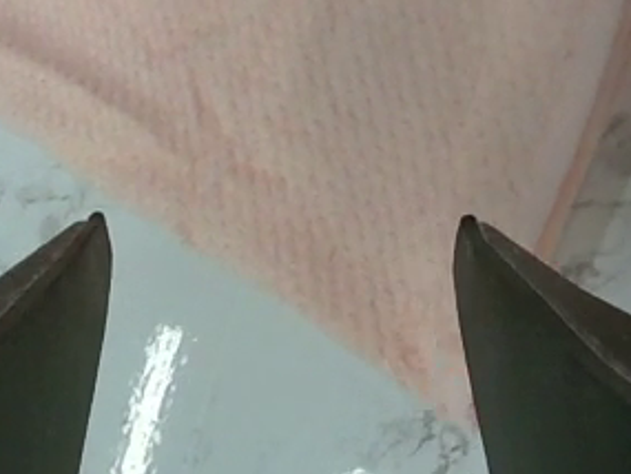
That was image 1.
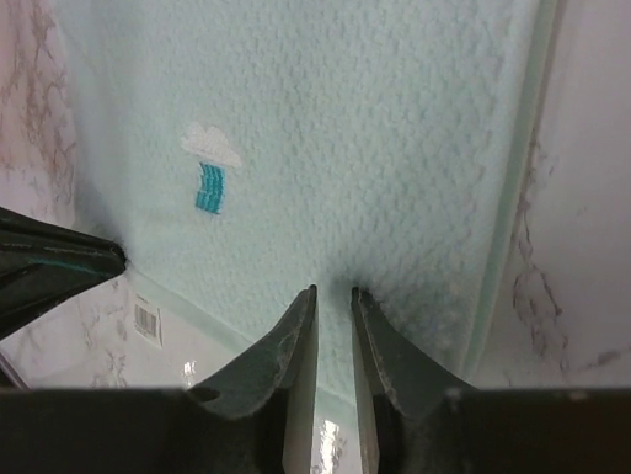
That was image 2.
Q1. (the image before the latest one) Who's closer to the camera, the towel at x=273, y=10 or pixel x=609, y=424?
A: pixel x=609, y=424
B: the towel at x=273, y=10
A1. A

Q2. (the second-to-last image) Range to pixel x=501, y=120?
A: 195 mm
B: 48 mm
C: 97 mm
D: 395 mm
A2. A

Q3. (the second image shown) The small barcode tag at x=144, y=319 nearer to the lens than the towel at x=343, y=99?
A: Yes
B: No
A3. B

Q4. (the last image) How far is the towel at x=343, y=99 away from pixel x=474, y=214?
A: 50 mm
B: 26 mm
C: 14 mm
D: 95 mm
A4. A

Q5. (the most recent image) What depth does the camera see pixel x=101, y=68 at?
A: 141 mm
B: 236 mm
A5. B

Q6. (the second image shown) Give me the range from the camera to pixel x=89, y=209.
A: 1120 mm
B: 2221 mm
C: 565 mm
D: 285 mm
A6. D

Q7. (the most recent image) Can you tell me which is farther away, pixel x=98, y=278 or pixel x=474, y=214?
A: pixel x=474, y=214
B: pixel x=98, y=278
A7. B

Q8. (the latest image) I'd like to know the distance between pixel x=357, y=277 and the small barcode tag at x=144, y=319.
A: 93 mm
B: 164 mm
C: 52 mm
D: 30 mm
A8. B

